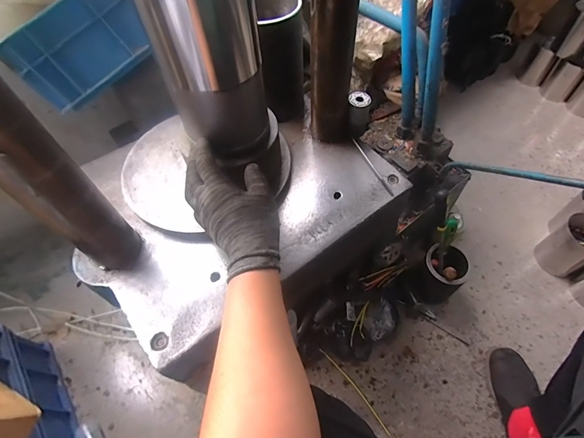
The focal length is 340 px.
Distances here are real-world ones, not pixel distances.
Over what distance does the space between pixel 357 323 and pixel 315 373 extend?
0.511 feet

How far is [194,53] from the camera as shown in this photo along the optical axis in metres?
0.378

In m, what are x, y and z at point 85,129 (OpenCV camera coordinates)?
(-0.573, -0.251, 1.009)

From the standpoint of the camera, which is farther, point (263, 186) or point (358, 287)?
point (358, 287)

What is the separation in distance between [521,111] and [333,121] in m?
1.140

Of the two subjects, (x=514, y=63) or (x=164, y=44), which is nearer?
(x=164, y=44)

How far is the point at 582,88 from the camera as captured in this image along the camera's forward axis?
121.9 centimetres

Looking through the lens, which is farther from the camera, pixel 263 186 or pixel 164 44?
pixel 263 186

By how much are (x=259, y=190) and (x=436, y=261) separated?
21.91 inches

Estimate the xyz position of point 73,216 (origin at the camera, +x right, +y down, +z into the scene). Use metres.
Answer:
(-0.247, -0.003, 0.414)

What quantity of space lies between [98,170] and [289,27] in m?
0.396

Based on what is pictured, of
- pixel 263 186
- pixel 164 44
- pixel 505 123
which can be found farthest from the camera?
pixel 505 123

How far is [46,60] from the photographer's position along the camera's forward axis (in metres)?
0.567

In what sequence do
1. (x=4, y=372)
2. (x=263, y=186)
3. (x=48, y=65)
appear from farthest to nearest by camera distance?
(x=4, y=372) → (x=48, y=65) → (x=263, y=186)

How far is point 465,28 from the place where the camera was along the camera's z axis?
4.061 ft

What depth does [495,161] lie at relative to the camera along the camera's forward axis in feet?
3.771

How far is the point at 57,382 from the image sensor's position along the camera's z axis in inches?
32.35

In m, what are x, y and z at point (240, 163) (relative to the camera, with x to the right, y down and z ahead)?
(-0.069, -0.076, 0.476)

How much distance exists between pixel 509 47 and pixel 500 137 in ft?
1.438

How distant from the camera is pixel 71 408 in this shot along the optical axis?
801 millimetres

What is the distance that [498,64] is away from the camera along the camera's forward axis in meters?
1.361

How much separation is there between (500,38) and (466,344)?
125.1cm

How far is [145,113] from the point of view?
757mm
